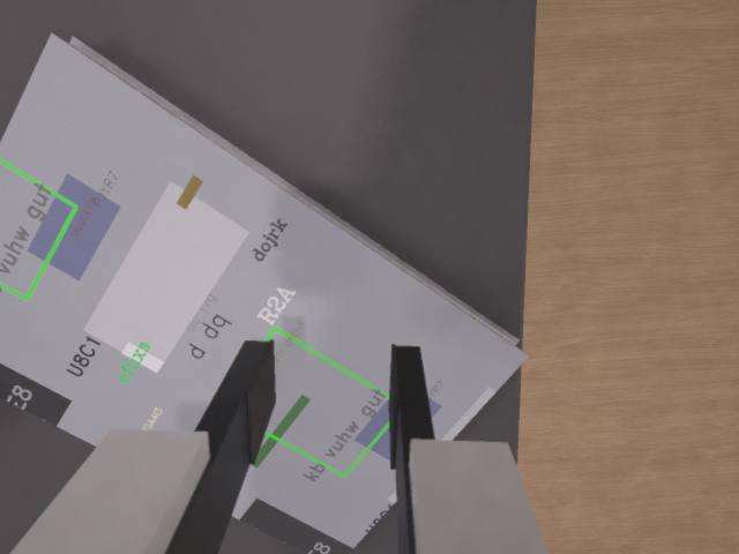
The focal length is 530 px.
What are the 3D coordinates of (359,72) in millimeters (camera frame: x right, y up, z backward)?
(-3, 67, -173)

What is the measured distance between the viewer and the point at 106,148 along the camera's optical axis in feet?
0.549

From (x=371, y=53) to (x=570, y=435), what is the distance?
3.616ft

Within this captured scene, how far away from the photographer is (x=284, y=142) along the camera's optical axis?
0.592 feet

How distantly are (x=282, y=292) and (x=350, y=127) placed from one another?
61mm

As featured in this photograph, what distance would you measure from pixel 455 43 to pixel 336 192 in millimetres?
62

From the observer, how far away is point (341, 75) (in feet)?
0.569

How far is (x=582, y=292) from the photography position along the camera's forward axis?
0.996m

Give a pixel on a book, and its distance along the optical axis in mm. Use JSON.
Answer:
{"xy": [202, 274], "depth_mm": 182}

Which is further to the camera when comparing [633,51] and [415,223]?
[633,51]

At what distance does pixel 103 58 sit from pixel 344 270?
0.103m

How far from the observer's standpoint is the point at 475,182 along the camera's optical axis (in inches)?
7.33

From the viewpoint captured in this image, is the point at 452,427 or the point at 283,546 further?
the point at 283,546

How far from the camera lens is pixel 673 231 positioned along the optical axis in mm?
958

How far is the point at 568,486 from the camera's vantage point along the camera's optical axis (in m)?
1.154

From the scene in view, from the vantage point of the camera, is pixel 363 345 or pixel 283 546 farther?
pixel 283 546

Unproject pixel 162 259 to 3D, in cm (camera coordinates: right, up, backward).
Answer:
(-7.0, 0.6, -18.0)

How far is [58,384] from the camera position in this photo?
19.6cm
